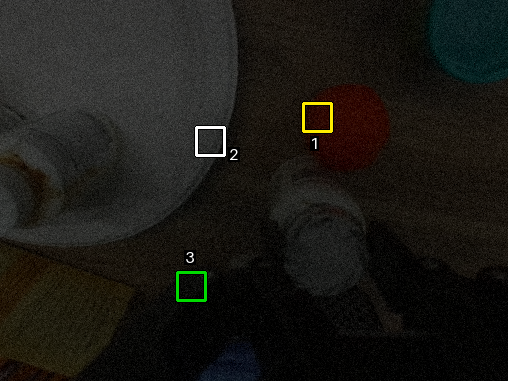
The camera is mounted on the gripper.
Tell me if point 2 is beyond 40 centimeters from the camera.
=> no
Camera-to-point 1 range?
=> Depth: 18.8 centimeters.
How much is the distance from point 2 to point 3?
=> Approximately 11.2 centimeters.
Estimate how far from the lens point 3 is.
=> Its depth is about 11.1 centimeters.
